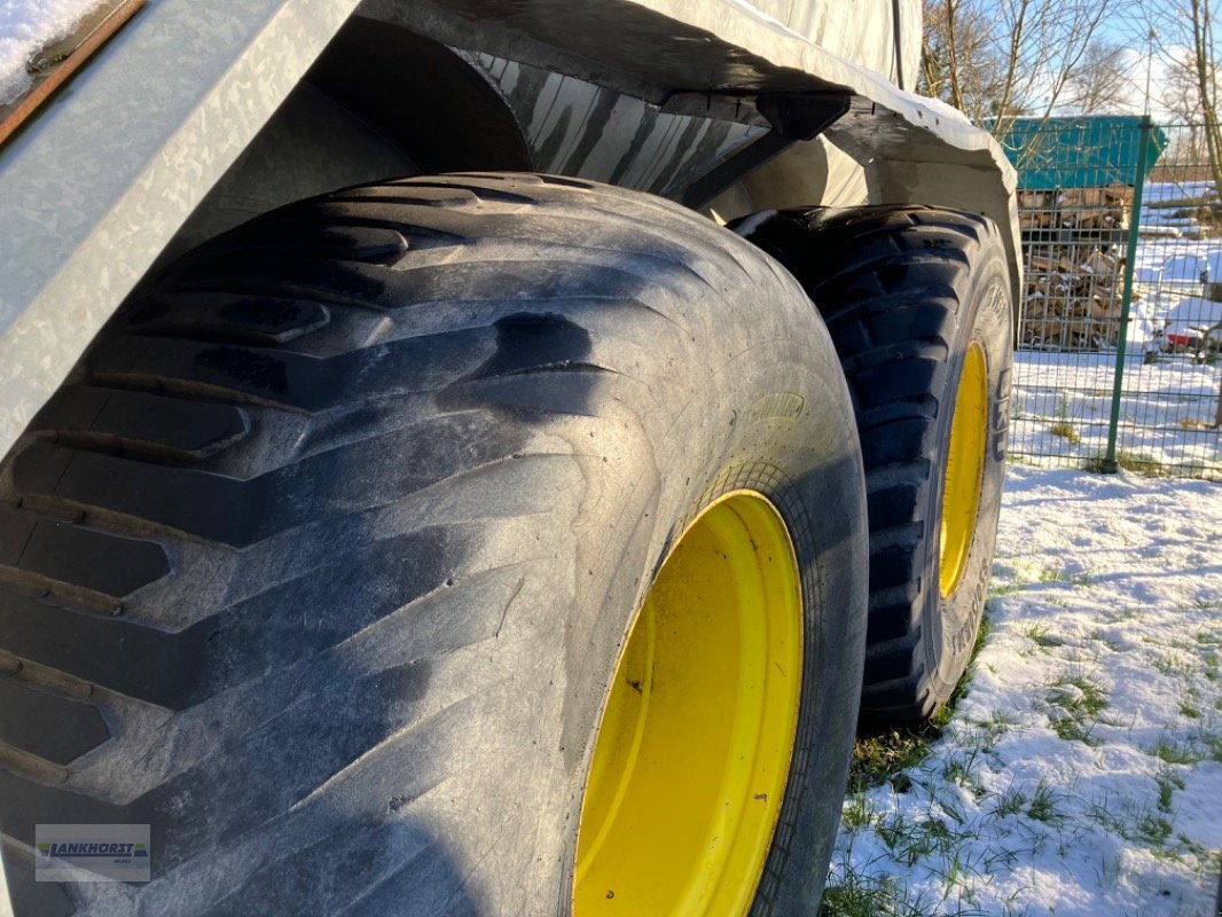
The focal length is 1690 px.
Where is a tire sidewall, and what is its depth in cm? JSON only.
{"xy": [973, 586], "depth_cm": 477.5}
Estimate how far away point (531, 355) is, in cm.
264.1
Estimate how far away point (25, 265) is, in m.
2.281
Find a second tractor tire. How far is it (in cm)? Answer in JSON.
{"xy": [915, 420], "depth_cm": 391.5}
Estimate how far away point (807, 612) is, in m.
3.314
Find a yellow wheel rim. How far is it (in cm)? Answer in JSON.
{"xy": [963, 470], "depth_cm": 498.4}
